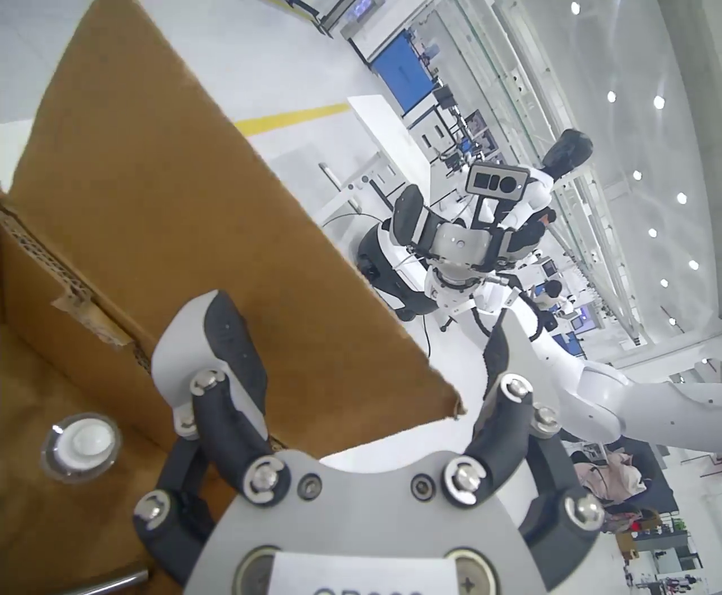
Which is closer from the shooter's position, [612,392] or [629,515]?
[612,392]

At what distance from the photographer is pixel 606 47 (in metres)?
4.084

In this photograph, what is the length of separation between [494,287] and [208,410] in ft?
1.220

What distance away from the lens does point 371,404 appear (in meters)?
0.153

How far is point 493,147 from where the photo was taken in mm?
5801

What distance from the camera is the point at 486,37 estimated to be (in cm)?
483.2

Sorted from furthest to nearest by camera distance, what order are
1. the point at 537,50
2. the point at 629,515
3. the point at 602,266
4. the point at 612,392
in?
the point at 602,266 → the point at 537,50 → the point at 629,515 → the point at 612,392

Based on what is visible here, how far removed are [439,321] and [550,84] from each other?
5.779 metres

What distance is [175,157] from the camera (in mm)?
103

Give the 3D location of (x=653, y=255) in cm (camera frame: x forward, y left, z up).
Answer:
(513.6, -591.2, 87.9)

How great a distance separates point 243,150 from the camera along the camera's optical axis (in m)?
0.101

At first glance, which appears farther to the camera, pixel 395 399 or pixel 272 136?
pixel 272 136

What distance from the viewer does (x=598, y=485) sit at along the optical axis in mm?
2408

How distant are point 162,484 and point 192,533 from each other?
0.057 ft

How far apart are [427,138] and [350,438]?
9.047 ft

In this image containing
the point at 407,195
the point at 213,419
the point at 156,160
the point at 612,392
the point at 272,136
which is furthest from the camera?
the point at 272,136

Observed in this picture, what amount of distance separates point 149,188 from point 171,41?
2.041 metres

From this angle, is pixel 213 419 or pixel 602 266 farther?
pixel 602 266

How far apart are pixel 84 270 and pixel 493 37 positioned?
7384 millimetres

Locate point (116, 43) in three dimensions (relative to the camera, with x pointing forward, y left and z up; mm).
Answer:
(86, 91, 93)

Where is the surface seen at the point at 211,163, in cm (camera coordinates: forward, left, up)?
(10.3, 6.1, 5.3)

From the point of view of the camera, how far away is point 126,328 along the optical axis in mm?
140

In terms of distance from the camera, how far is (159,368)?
82 mm
